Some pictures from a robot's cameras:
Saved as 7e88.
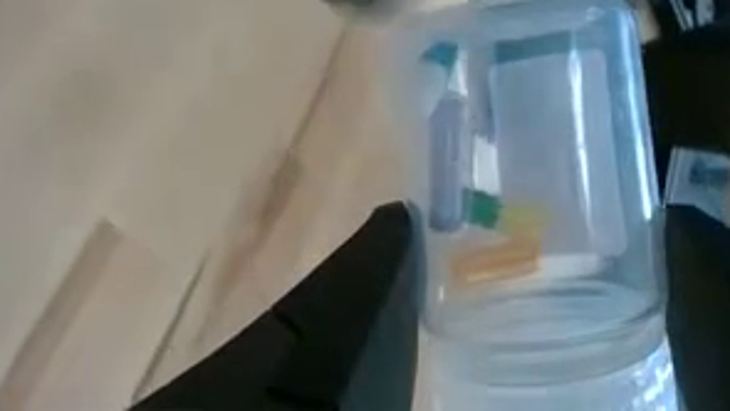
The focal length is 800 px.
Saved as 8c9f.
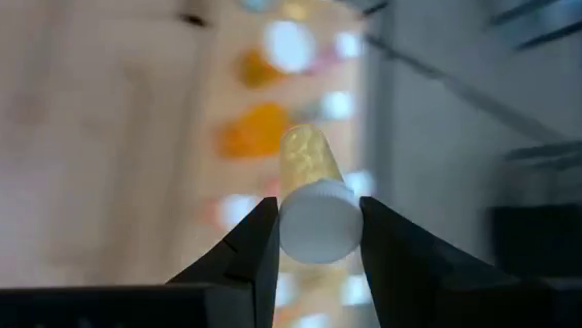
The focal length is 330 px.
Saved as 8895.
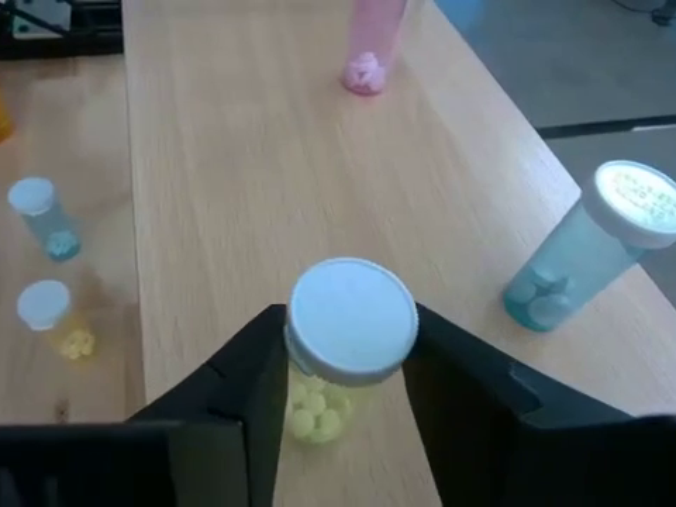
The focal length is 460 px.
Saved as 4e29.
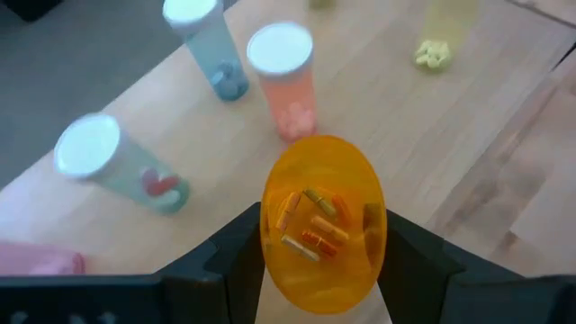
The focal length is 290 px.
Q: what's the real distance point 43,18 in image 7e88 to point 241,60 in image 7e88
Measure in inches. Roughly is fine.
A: 3 in.
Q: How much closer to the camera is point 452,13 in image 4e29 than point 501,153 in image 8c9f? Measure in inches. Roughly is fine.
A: 99 in.
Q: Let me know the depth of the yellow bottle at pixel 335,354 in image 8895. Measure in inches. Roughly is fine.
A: 3 in.
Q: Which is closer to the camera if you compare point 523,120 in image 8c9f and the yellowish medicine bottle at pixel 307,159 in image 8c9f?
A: The yellowish medicine bottle at pixel 307,159 in image 8c9f.
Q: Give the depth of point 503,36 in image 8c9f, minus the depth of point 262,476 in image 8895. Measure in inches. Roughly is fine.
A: 115 in.
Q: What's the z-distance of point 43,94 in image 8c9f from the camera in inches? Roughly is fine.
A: 14 in.
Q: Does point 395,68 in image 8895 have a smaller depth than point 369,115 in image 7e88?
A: Yes.
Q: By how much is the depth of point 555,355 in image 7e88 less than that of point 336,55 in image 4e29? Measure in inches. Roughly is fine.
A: 3 in.
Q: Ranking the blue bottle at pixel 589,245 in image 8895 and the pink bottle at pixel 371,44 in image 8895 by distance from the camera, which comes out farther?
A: The pink bottle.
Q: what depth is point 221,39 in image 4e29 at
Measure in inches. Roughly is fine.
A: 6 in.
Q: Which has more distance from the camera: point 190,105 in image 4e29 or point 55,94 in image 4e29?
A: Point 55,94 in image 4e29.
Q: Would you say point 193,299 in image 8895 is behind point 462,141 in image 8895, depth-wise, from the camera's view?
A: No.
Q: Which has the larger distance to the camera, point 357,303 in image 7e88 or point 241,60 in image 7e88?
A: Point 241,60 in image 7e88.
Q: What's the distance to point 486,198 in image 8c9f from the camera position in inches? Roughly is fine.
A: 98 in.
